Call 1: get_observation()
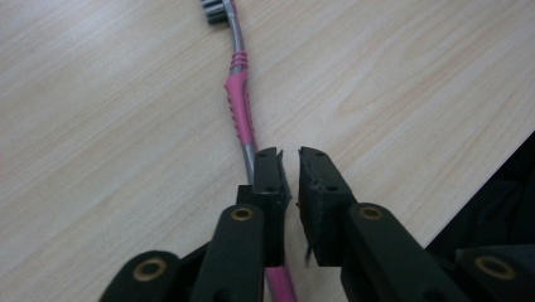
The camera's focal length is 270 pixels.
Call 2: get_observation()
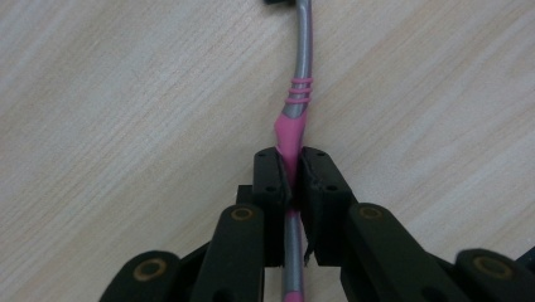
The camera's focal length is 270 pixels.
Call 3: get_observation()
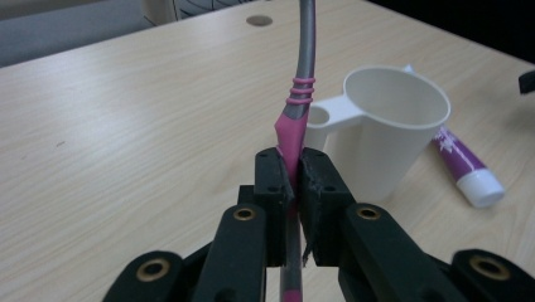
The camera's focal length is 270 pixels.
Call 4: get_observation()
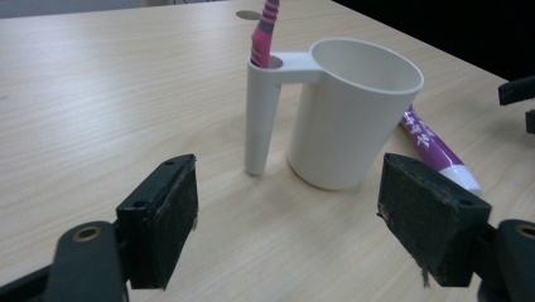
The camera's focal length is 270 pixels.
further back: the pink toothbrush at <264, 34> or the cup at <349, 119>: the cup
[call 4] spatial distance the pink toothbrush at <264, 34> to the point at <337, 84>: 5.2 cm
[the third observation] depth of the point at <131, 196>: 24.4 cm
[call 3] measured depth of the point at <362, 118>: 18.5 cm
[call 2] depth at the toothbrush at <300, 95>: 8.5 cm
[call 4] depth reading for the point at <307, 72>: 16.2 cm
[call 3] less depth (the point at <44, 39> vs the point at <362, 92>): the point at <362, 92>
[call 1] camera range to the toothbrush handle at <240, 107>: 12.8 cm
